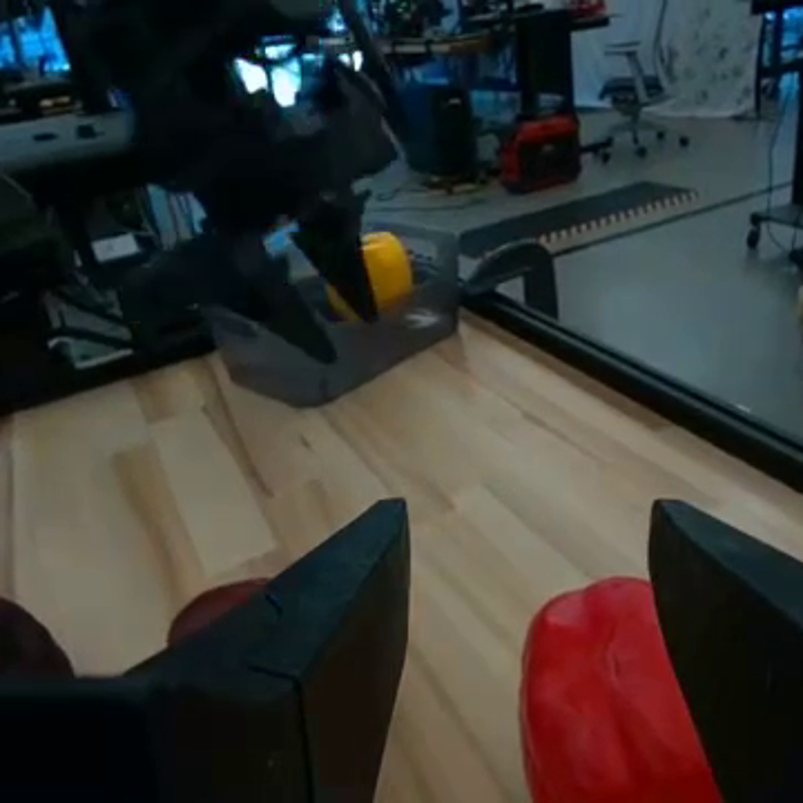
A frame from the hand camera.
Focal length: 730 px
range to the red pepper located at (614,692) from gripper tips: 138 millimetres.
